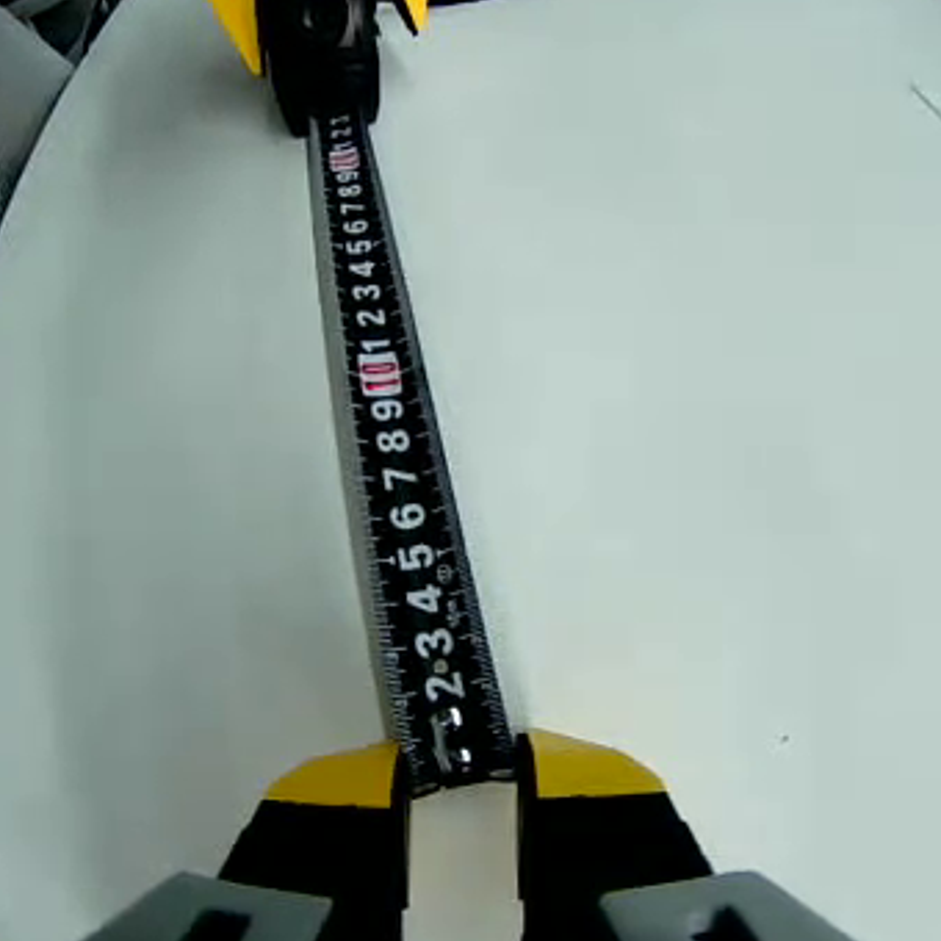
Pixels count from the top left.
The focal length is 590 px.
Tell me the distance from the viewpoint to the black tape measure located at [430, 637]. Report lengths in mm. 124 mm.
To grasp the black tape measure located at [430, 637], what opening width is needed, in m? 0.024 m.
